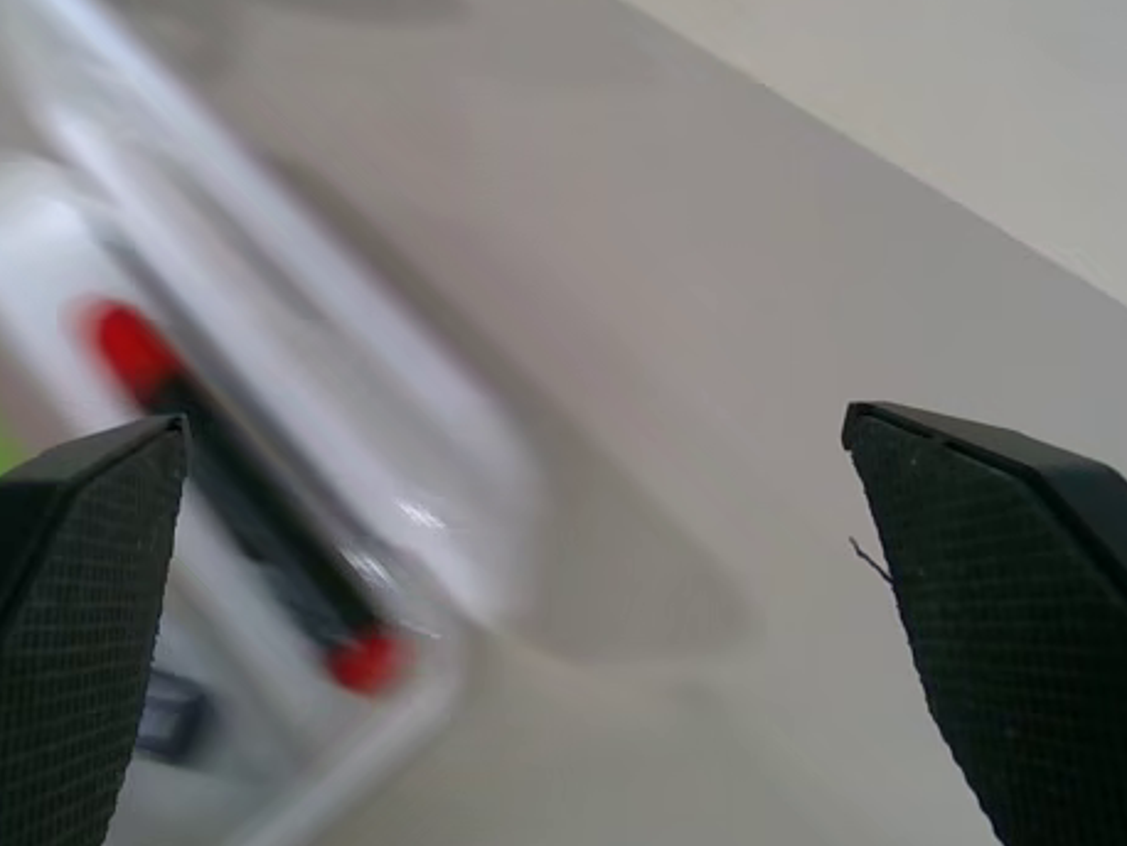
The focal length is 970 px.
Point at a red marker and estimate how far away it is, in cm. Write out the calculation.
Position in the image: (328, 603)
Edge pixels: (217, 514), (269, 477)
Apparent span = sqrt((269 - 217)**2 + (514 - 477)**2) = 64 px
Actual span ~ 1.5 cm
Depth = focal length * actual span / apparent span = 970 * 1.5 / 64 = 22.7 cm
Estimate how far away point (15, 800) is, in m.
0.063
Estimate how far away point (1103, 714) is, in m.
0.064
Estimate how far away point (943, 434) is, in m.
0.086
